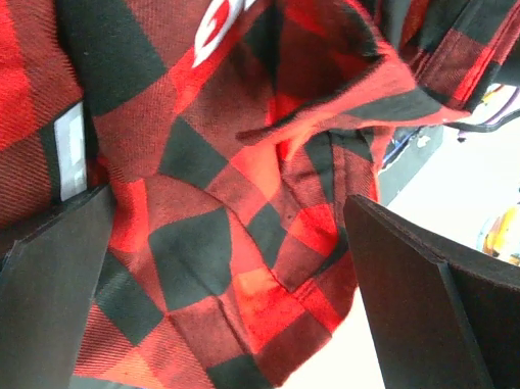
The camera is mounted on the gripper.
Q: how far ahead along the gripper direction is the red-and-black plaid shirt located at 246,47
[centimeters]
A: 3.3cm
